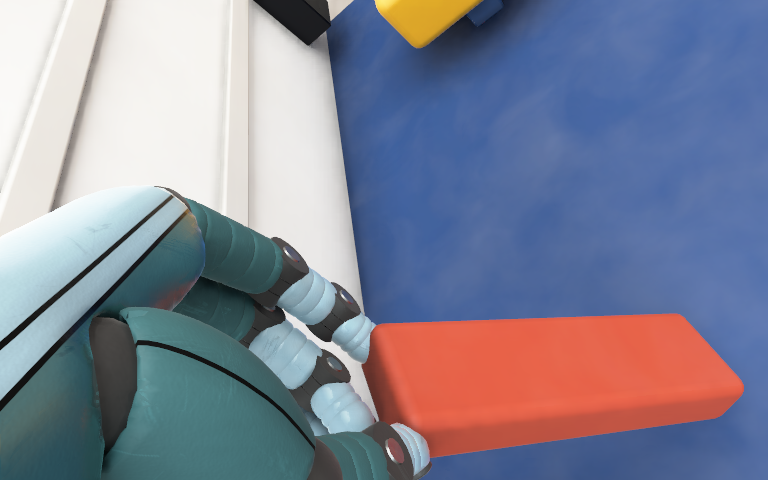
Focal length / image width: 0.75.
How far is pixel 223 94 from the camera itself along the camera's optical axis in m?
0.380

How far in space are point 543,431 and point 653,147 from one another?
194 mm

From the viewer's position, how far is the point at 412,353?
6.08 inches

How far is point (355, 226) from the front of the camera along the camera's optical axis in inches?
16.81

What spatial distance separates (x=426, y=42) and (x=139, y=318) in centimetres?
36.1

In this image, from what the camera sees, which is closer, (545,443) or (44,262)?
(44,262)

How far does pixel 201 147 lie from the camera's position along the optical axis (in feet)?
1.102

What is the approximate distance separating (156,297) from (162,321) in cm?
1.4

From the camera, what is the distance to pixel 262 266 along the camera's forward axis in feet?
0.453

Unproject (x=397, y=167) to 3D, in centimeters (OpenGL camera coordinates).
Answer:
(1.0, 5.3, -42.2)

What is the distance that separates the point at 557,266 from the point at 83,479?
0.886ft

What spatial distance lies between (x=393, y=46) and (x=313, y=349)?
15.20 inches

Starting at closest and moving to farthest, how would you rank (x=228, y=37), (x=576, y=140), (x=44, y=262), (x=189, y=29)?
(x=44, y=262) → (x=576, y=140) → (x=189, y=29) → (x=228, y=37)

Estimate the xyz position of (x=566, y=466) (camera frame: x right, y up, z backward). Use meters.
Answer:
(0.082, -0.102, -0.262)

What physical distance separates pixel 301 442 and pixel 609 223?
0.801 feet

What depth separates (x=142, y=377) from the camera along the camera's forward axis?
0.074 metres

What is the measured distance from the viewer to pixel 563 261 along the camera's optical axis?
304mm

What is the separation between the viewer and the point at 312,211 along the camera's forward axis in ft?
1.295

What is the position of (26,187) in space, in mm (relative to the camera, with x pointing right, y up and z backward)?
(-141, 21, -230)

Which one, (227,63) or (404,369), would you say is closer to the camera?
(404,369)

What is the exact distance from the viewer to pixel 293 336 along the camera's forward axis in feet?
0.502

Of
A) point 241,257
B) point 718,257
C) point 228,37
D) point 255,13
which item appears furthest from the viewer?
point 255,13

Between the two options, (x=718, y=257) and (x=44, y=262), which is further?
(x=718, y=257)
